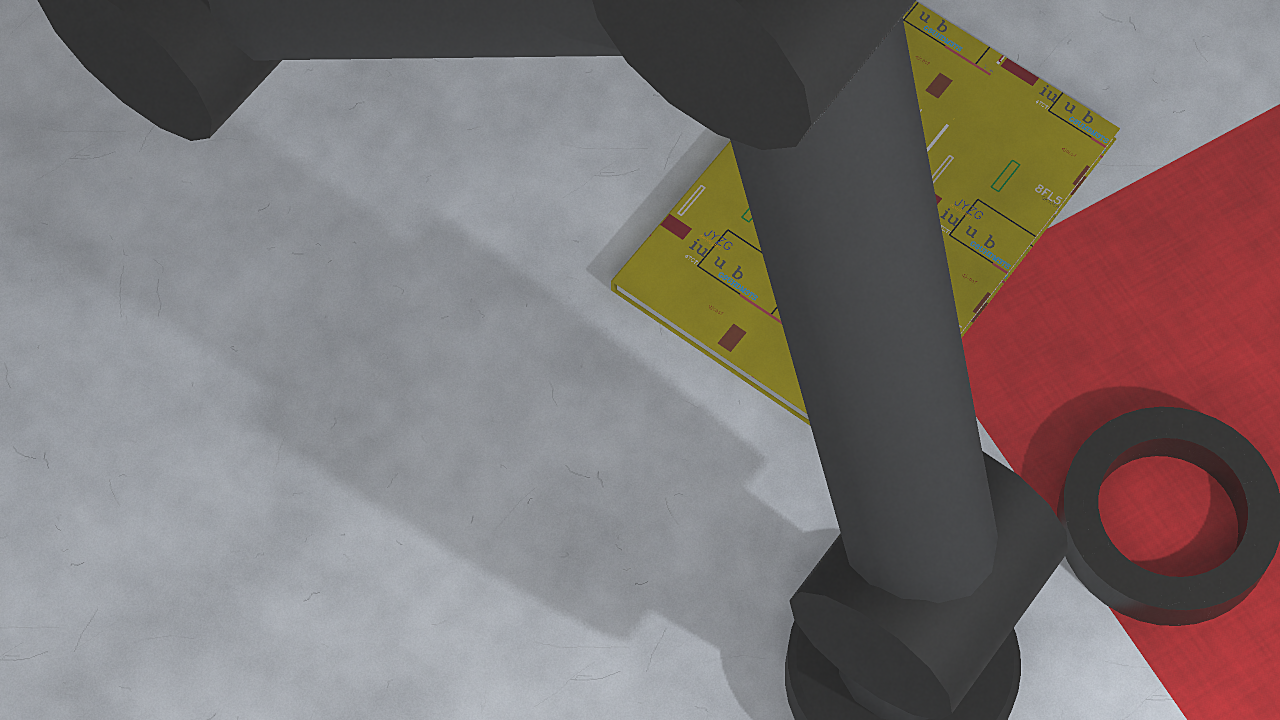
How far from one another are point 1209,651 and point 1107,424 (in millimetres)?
126

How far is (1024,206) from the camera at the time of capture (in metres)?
1.433

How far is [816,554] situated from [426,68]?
1.173 ft

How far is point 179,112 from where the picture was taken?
1019 millimetres

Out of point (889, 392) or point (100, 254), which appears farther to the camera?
point (100, 254)

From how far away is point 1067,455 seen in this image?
138.5 cm

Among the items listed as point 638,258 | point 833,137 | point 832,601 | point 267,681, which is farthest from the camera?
point 638,258

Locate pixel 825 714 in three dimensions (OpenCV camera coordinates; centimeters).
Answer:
(9.0, 17.2, 128.9)

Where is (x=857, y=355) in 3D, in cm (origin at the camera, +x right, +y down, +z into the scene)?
(8.1, -0.2, 99.1)

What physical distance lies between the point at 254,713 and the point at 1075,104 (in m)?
0.553

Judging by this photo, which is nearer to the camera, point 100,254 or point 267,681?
point 267,681

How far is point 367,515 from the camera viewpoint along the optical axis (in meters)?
1.369

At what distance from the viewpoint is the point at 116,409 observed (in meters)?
1.394

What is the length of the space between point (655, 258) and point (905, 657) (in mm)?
340

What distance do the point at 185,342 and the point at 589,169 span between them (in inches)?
9.40

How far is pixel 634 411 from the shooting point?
139.5cm

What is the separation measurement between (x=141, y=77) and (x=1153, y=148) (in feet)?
2.140

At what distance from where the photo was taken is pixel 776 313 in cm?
140.5

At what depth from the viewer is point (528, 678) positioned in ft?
4.371

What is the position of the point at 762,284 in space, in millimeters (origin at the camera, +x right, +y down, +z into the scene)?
(65, -40, 1413)

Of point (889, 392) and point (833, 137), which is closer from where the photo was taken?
point (833, 137)

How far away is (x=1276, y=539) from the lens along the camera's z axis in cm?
134.0

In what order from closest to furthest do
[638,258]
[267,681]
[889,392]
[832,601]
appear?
[889,392]
[832,601]
[267,681]
[638,258]
